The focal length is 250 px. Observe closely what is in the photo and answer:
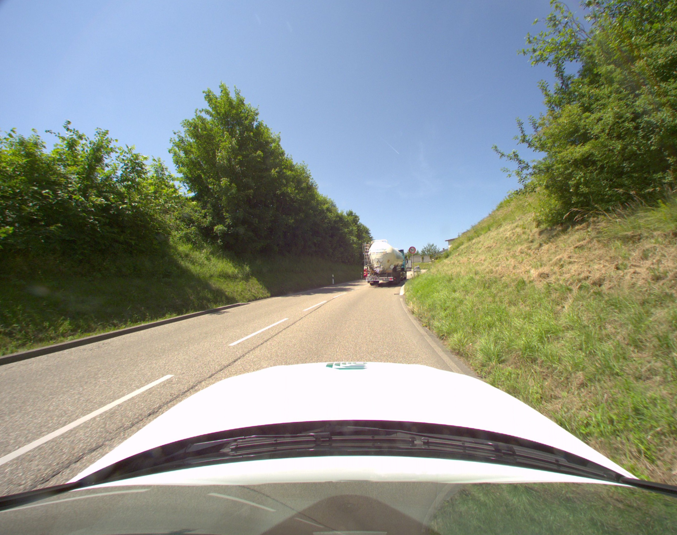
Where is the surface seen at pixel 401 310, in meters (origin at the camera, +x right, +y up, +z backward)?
(2.09, -1.59, -9.05)

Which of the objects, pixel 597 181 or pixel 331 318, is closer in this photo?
pixel 597 181

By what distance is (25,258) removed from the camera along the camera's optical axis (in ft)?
23.1

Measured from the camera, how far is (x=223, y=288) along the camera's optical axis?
42.7 ft

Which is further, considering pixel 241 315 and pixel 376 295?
pixel 376 295

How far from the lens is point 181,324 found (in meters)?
7.38

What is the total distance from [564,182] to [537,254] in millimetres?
1669

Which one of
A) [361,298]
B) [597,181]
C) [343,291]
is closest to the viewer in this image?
[597,181]

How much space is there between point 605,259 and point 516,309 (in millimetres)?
1474

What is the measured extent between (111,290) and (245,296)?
19.8 ft

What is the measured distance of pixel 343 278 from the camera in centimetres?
3398

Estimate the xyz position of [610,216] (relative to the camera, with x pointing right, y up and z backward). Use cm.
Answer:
(448, 82, -424)

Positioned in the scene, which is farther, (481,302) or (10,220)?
(10,220)

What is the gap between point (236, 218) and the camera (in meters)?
16.6

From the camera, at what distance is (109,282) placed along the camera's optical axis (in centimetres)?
843

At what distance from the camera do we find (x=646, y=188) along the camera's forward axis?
166 inches

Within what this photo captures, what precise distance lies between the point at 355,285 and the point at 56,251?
19.4 m

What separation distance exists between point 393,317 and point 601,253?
4.96 meters

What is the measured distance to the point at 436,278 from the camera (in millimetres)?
10729

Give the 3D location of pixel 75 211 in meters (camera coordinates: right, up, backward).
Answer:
(-8.62, 1.73, -8.15)

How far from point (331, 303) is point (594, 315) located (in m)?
9.13

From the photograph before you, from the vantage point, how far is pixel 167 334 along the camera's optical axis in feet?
20.5

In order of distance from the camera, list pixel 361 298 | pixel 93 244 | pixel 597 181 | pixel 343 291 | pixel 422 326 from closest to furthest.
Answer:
pixel 597 181 → pixel 422 326 → pixel 93 244 → pixel 361 298 → pixel 343 291
